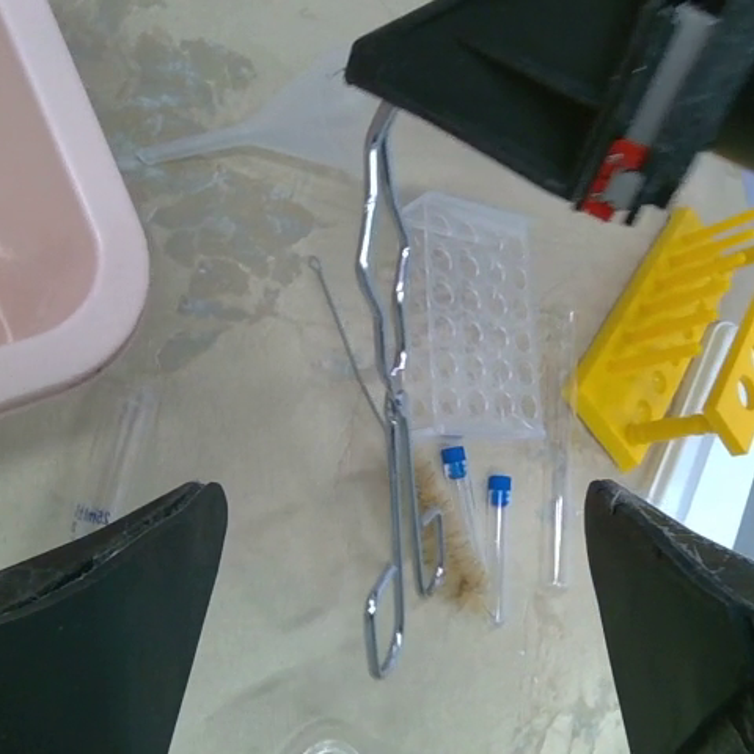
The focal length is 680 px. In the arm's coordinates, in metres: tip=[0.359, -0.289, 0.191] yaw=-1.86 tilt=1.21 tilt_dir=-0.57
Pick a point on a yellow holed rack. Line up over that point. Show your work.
Yellow holed rack: at (641, 352)
Where the gripper would land: (171, 538)
Error right in the image ≈ 0.302 m
Error up in the image ≈ 0.138 m
Image right, in the arm's axes = (cos(yaw), sin(yaw)) = (cos(-1.86), sin(-1.86)) = (-0.285, -0.958)
Image up, in the arm's axes = (-sin(yaw), cos(yaw)) = (0.958, -0.285)
Move = error right * image right + error up * image up = 0.302 * (-0.285, -0.958) + 0.138 * (0.958, -0.285) = (0.046, -0.329) m
Target = tip + move = (0.359, -0.289) + (0.046, -0.329) = (0.405, -0.618) m
Length of the move = sqrt(0.046^2 + (-0.329)^2) = 0.332 m
Lined up before the move (within 0.02 m)? 0.332 >= 0.02, so no
